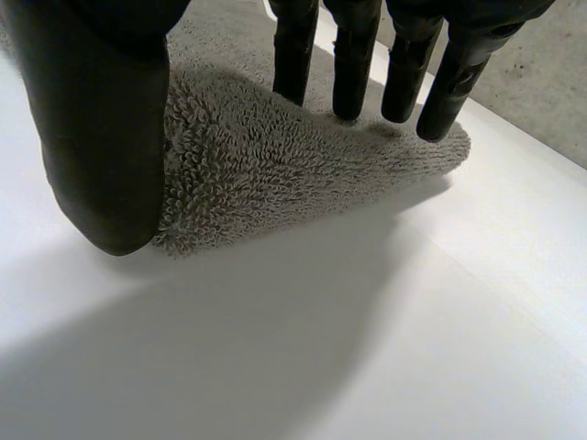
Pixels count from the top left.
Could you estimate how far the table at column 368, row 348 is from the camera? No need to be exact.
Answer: The camera is 24cm from the table at column 368, row 348.
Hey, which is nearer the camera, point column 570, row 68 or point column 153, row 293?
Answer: Point column 153, row 293, I think.
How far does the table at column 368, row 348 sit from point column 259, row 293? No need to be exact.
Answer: ~8cm
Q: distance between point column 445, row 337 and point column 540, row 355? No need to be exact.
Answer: ~8cm
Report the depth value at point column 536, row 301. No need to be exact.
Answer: Estimated at 31cm.
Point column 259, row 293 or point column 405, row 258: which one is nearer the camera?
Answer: Point column 259, row 293.
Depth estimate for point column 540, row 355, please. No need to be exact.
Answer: Looks like 27cm.
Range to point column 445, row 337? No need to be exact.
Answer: Roughly 26cm.
